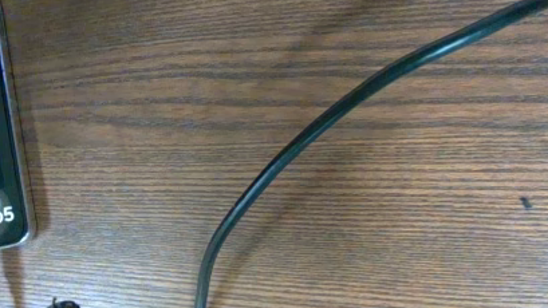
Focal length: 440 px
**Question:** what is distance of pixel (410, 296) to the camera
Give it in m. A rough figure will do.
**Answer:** I'd estimate 0.16m.

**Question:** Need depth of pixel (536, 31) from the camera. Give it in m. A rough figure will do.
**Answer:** Approximately 0.15m.

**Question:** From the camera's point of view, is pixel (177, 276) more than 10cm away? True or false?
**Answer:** true

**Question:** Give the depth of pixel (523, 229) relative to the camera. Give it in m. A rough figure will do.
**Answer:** I'd estimate 0.15m.

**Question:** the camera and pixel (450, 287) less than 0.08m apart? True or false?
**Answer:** false

